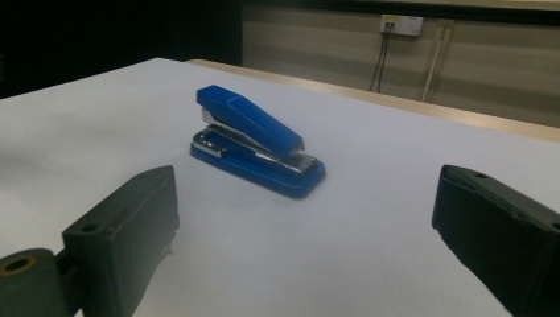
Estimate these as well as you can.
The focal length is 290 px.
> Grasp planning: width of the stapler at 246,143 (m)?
0.058 metres.
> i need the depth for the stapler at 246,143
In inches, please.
10.2 inches.
